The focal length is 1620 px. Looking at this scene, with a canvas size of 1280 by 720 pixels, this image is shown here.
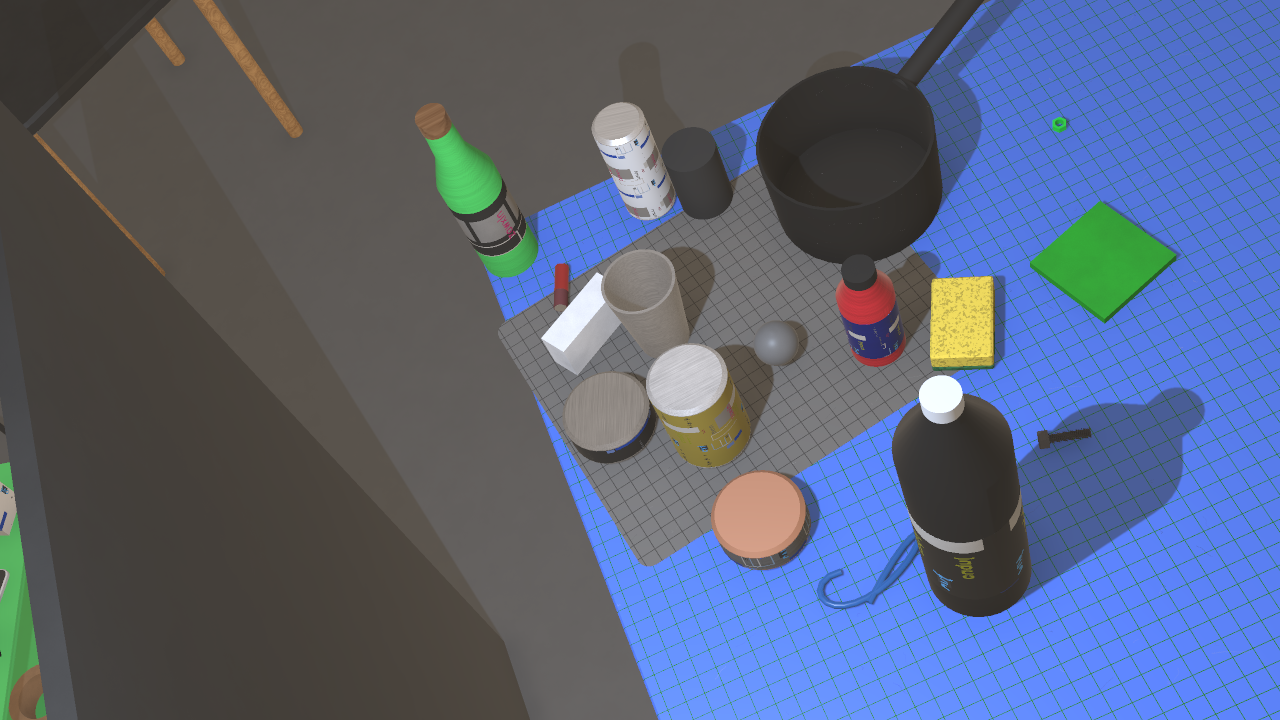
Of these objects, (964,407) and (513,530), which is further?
(513,530)

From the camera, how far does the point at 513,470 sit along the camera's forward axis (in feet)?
8.569

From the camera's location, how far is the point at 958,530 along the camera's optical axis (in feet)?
3.989

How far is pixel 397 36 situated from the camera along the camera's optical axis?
10.441ft

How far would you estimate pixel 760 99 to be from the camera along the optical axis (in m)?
2.863

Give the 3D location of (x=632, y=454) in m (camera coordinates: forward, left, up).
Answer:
(1.521, 0.007, -0.089)

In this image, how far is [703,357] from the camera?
4.698ft

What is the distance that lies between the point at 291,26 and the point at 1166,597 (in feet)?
7.924

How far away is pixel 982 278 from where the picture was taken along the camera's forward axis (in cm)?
149.6

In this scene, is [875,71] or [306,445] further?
[306,445]

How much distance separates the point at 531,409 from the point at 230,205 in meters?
0.815

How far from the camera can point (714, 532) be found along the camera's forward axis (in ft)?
4.696

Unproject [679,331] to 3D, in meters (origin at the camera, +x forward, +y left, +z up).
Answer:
(1.546, -0.038, 0.027)

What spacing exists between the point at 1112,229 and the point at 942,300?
0.569 feet

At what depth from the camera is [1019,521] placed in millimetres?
1262

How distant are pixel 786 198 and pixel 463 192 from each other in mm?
309

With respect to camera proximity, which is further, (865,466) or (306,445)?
(306,445)
